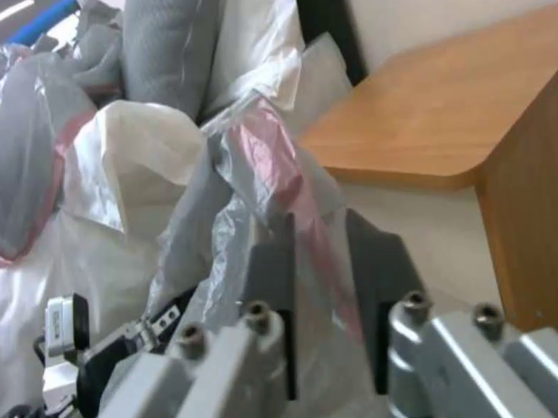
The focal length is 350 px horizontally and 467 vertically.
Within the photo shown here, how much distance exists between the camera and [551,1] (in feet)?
1.515

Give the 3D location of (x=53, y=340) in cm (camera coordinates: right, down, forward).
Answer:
(-20.3, 8.9, 32.1)

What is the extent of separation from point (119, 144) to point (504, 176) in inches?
17.54

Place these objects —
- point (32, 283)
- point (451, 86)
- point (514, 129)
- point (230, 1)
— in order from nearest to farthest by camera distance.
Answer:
point (514, 129), point (451, 86), point (32, 283), point (230, 1)

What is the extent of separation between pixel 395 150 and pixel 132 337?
0.993 feet

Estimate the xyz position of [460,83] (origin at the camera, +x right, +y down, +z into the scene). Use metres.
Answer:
(0.231, -0.119, 0.422)

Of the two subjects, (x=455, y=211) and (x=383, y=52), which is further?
(x=383, y=52)

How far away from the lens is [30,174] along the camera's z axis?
0.515 metres

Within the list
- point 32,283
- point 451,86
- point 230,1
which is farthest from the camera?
point 230,1

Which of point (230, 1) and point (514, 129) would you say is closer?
point (514, 129)

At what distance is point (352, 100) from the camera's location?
2.065 feet

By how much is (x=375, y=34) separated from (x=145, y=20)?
491 millimetres

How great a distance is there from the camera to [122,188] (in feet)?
1.589

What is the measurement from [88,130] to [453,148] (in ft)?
1.531

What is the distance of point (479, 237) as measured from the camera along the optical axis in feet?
1.043

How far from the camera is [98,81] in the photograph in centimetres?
76.1

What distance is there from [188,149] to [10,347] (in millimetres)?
321

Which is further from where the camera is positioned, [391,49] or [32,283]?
[391,49]

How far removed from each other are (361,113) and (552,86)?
266 mm

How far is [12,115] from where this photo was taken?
20.03 inches

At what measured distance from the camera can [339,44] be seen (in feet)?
2.636

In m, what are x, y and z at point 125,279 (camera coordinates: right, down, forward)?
(-0.234, 0.081, 0.540)

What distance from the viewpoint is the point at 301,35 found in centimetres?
75.3
